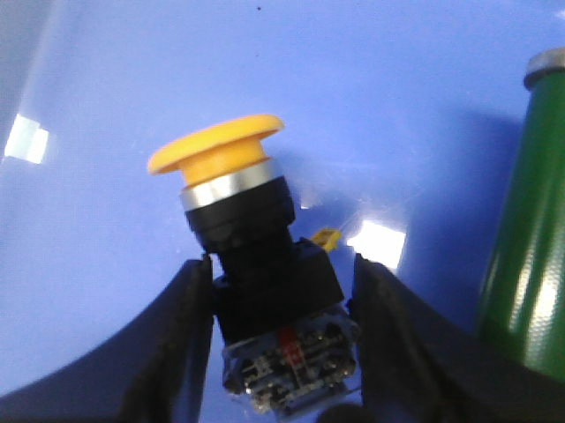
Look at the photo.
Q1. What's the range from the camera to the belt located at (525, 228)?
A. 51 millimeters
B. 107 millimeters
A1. B. 107 millimeters

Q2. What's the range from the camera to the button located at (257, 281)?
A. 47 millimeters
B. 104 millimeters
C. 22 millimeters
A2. B. 104 millimeters

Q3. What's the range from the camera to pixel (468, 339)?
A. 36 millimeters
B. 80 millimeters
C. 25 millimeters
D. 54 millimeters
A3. B. 80 millimeters

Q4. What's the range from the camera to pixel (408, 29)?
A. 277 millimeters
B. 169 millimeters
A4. B. 169 millimeters

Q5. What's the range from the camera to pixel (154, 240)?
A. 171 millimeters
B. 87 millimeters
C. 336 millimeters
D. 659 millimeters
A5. A. 171 millimeters

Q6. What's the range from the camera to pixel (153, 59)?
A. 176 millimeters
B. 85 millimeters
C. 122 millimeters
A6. A. 176 millimeters

